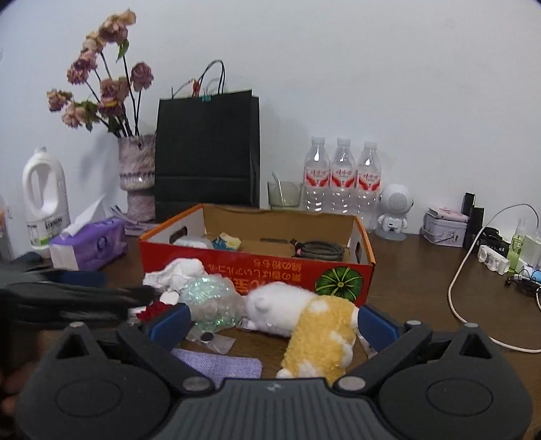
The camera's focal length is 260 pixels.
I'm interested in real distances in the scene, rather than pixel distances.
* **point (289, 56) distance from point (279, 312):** 62 centimeters
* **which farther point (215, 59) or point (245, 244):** point (215, 59)
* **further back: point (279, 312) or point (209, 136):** point (209, 136)
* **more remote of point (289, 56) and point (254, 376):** point (289, 56)
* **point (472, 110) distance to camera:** 52 centimeters
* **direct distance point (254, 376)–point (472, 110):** 79 centimeters
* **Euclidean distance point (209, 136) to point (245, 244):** 26 centimeters
